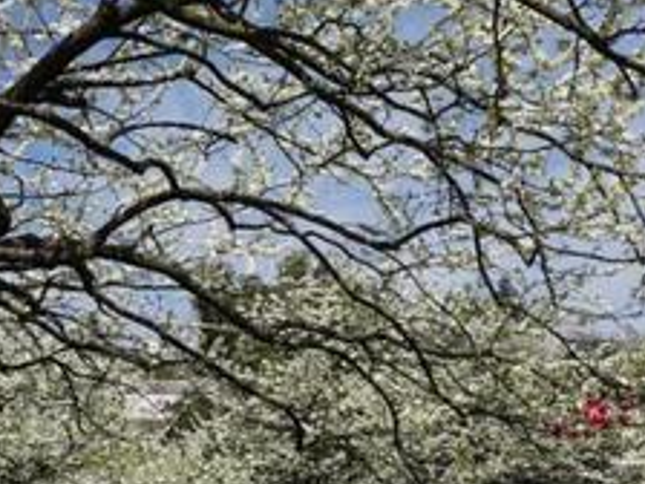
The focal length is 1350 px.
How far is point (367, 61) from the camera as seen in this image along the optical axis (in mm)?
5781

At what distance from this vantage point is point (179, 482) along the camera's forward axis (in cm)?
1587

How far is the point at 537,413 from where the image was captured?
28.0 feet

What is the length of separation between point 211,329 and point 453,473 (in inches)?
308

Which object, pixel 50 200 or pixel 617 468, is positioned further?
pixel 617 468

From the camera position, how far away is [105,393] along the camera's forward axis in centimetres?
1339

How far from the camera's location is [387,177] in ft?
24.3

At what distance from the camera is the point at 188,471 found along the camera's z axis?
16.6 metres

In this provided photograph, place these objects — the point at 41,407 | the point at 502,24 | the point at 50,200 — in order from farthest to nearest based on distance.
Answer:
the point at 41,407
the point at 50,200
the point at 502,24

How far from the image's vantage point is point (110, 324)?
27.9 ft

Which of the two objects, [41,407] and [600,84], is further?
[41,407]

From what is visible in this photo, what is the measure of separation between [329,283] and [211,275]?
74cm

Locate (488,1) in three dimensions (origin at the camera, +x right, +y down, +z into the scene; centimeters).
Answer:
(70, -103, 579)

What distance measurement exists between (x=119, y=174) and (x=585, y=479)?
9401mm

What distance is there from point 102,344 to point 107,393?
629cm

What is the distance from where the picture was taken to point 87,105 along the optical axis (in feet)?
21.7

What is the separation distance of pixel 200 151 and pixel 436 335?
217 centimetres

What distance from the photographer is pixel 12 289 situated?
262 inches

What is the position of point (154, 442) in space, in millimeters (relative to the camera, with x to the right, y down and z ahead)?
(-2158, 2553, 17156)

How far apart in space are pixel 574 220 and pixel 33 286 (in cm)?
284

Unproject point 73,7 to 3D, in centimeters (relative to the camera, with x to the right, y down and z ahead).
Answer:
(-133, -125, 709)

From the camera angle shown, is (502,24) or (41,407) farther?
(41,407)

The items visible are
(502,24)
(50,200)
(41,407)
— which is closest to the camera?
(502,24)
